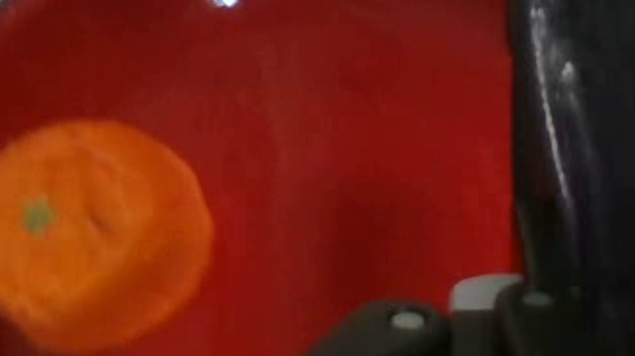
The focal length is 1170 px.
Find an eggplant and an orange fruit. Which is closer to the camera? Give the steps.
Eggplant: at (608, 91), depth ≈ 16.5 cm
Orange fruit: at (80, 231), depth ≈ 29.9 cm
Depths: 16.5 < 29.9
Closer to the camera: eggplant
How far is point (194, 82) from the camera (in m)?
0.339
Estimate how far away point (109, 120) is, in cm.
33.6
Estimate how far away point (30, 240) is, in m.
0.298
